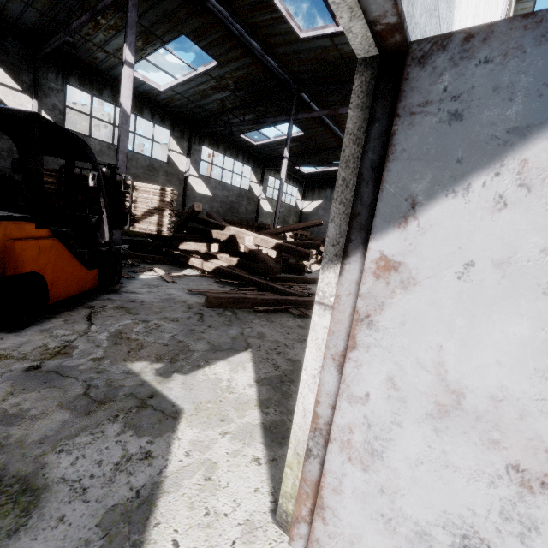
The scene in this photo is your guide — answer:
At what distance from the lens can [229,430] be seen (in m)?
2.02

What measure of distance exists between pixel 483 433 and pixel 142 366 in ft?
8.88

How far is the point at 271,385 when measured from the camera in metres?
2.70

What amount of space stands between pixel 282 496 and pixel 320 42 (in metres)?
12.8

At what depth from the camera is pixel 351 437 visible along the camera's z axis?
109 cm

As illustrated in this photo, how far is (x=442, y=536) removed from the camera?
36.2 inches

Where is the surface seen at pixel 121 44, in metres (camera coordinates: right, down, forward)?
(-6.36, -9.56, 11.40)

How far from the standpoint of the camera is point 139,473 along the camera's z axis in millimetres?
1572

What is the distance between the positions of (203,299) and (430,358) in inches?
192

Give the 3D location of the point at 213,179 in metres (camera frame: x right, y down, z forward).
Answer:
(-4.53, -7.11, 20.58)

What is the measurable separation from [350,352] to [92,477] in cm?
159

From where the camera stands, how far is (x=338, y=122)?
16547 mm

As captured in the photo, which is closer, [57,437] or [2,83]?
[57,437]

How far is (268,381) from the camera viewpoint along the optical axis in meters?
2.77

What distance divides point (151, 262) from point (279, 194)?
8.04m

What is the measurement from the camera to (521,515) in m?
0.80

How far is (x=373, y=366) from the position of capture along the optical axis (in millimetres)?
1031

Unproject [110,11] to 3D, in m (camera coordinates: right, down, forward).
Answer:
(-5.87, -9.40, 9.81)

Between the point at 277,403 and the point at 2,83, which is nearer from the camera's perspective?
the point at 277,403

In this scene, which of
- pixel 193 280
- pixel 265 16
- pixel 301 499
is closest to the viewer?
pixel 301 499

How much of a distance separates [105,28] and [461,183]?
15202 millimetres

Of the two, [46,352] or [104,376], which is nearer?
[104,376]

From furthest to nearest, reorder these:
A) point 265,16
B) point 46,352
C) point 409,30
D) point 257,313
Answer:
point 265,16 > point 257,313 > point 46,352 > point 409,30
